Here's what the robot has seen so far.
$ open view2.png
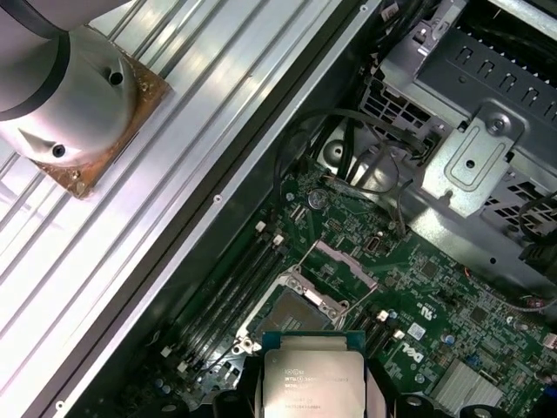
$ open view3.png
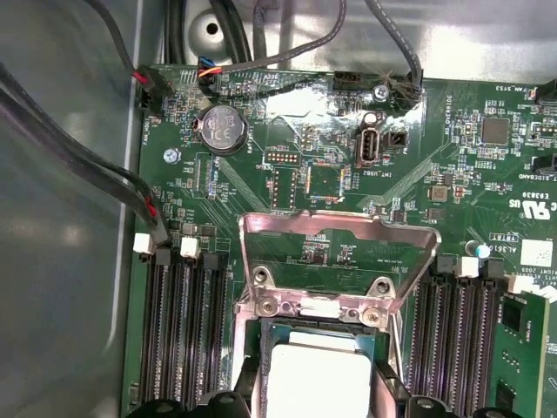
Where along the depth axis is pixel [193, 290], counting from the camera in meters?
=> 0.158
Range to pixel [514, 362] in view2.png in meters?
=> 0.319
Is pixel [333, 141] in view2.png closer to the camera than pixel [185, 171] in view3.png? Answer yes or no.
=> No.
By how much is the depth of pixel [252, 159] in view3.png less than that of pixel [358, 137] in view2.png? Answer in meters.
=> 0.182
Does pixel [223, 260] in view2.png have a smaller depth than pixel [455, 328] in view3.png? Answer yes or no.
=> No.
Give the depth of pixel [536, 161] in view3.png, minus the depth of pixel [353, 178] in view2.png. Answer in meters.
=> -0.188
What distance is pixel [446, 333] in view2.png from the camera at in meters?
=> 0.323
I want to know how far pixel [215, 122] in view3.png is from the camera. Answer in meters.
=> 0.151
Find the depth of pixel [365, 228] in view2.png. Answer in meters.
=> 0.331
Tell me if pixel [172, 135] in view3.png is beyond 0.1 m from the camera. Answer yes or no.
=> Yes.
